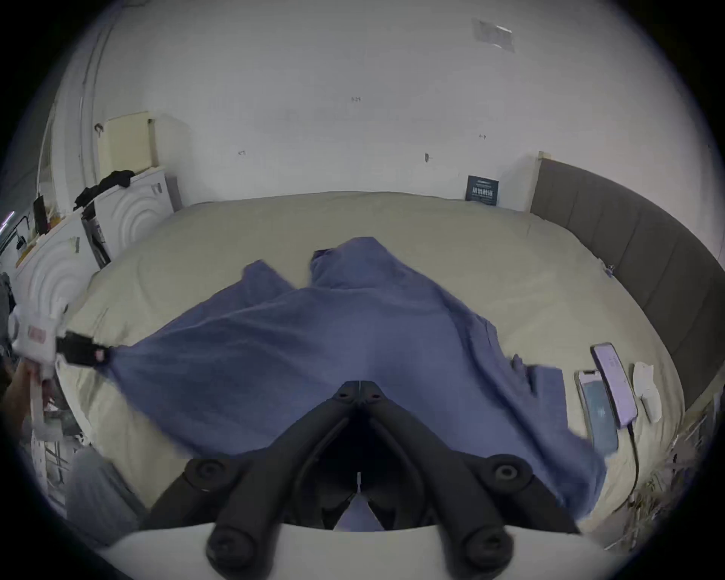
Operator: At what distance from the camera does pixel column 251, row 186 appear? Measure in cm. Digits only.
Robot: 102.4
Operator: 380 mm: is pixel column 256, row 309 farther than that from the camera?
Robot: No.
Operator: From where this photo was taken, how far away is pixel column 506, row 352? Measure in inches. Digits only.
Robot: 9.7
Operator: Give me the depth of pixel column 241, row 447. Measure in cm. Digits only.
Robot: 15.2
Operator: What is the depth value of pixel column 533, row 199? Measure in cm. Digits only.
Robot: 79.0
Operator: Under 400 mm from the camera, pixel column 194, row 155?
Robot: No.
